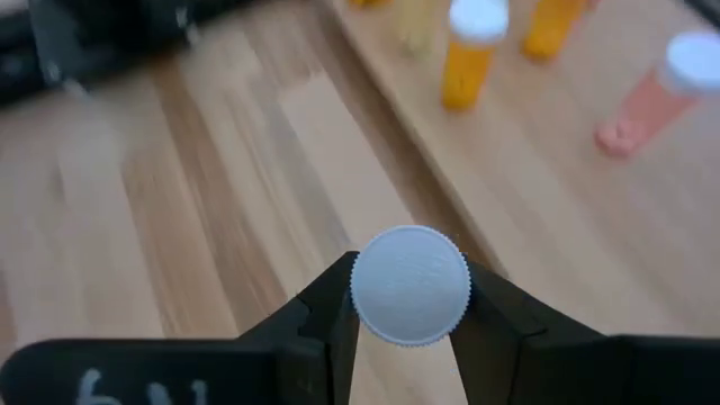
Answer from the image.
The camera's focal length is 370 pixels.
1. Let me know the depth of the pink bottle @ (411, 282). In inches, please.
Maybe 3.1 inches.
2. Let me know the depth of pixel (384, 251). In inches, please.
Maybe 3.2 inches.
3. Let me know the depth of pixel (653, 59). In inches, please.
Maybe 8.7 inches.
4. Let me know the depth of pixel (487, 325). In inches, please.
Maybe 2.9 inches.
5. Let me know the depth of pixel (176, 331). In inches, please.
Maybe 9.0 inches.
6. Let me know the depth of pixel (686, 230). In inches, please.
Maybe 7.1 inches.
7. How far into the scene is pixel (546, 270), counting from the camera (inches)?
Its depth is about 7.0 inches.
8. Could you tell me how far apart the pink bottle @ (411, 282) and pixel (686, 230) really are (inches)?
Estimated: 7.1 inches.
